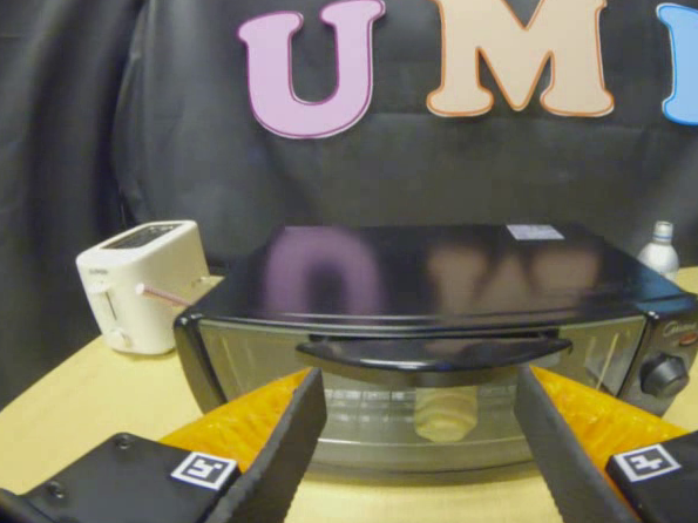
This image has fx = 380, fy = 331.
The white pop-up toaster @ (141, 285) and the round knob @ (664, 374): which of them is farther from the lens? the white pop-up toaster
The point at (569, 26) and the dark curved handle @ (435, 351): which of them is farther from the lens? the point at (569, 26)
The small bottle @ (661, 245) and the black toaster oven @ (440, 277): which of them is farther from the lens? the small bottle
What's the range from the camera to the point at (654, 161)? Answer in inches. ~20.7 inches
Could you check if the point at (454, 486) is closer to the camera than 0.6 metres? yes
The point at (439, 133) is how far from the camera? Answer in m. ~0.603 metres
